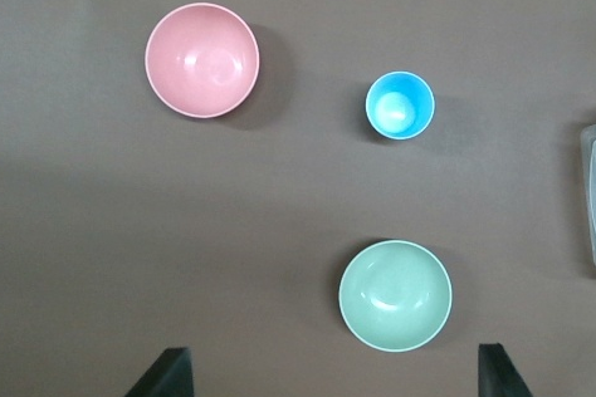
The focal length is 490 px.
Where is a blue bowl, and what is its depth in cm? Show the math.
Position in the image: (400, 102)
Edges: (366, 105), (434, 105)
Span in the image = 434 − 366 = 68 px
Real span ≈ 8.2 cm
Distance from the camera = focal length × real span / span in the image = 490 × 8.2 / 68 = 59.1 cm
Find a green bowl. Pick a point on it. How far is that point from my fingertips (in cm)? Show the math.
Where the fingertips would meet: pixel (336, 351), depth ≈ 16.4 cm
Green bowl: pixel (395, 294), depth ≈ 62.4 cm
Ahead = object depth − fingertip depth = 62.4 − 16.4 = 46.0 cm
Right of the fingertips ≈ 4.5 cm
Down from the fingertips ≈ 9.5 cm
Straight-line distance = √(ahead² + right² + down²) = √(46.0² + 4.5² + 9.5²) = 47.2 cm
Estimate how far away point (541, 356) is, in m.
0.635
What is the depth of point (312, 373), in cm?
63.3
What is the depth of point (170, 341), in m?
0.629
